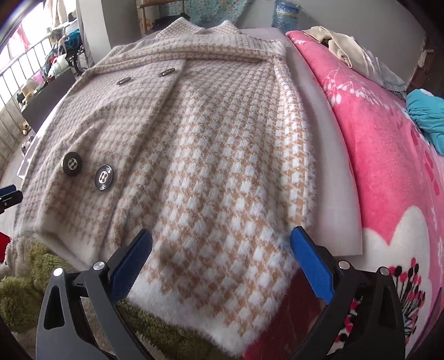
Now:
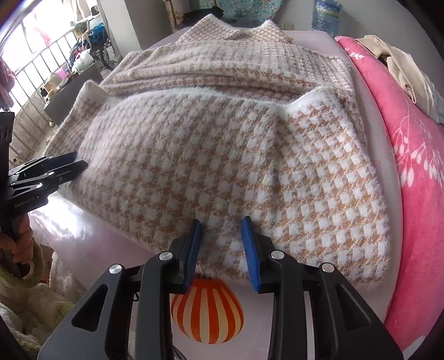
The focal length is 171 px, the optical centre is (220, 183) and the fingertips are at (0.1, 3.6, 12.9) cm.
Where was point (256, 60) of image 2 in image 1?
[214, 42]
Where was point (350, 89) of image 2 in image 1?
[281, 54]
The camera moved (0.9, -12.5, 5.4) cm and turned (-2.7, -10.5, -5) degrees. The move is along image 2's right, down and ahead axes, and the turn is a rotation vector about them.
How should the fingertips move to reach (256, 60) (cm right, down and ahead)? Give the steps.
Match in image 1: (214, 42)
Lens distortion: too large to triangulate
Depth by eye: about 18.5 cm
Right of the camera: about 5.0 cm
Down from the camera: about -17.0 cm
Offset = (right, down, depth) - fingertips = (5.0, -17.0, 18.5) - (0.1, 3.6, 12.9) = (4.9, -20.6, 5.6) cm
Between the fingers? no
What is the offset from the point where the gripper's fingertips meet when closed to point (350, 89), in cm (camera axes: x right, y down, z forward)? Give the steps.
Match in image 1: (281, 54)
Lens distortion: too large to triangulate
Depth by eye: about 15.4 cm
Right of the camera: about 17.8 cm
Down from the camera: about -12.8 cm
Offset = (right, down, depth) - fingertips = (17.8, -12.8, 15.4) - (0.1, 3.6, 12.9) = (17.7, -16.4, 2.5) cm
Between the fingers? no
